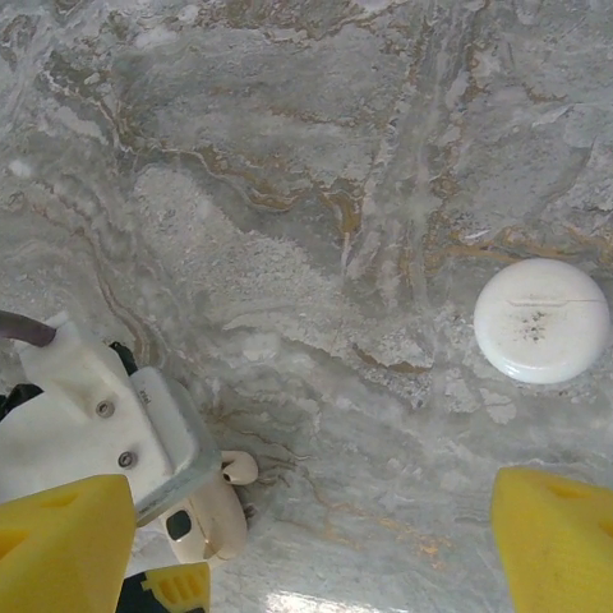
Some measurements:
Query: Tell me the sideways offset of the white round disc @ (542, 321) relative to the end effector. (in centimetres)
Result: Best guess: 8.9cm right.
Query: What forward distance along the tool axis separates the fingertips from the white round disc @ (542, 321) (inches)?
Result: About 3.9in.
